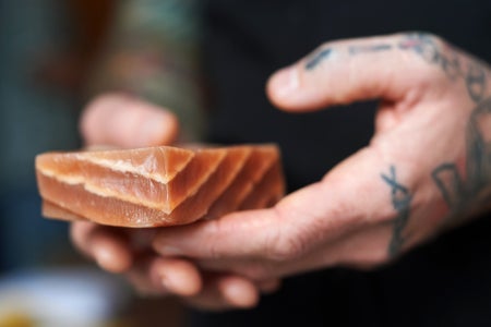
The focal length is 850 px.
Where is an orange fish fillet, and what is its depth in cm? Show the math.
Position in the image: (158, 183)
Opposite edges: (38, 188), (283, 179)
Apparent span = sqrt((283 - 38)^2 + (188 - 179)^2) = 245 px
Physical span ≈ 9.5 cm
Depth = focal length * physical span / apparent span = 850 * 9.5 / 245 = 33.0 cm
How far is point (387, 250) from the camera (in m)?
0.37
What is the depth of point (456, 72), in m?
0.37
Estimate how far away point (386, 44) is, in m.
0.36
